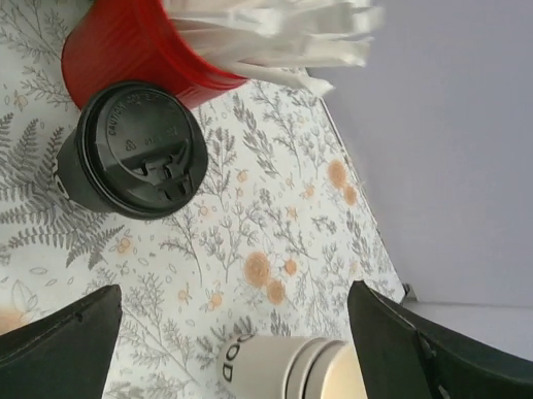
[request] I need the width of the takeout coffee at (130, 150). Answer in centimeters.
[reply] Approx. 8.2 cm
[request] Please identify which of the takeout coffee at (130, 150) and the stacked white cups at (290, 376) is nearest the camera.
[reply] The takeout coffee
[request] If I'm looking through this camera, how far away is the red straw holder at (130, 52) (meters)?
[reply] Approx. 0.258 m
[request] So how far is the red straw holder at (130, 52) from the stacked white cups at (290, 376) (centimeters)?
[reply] Approx. 27.0 cm
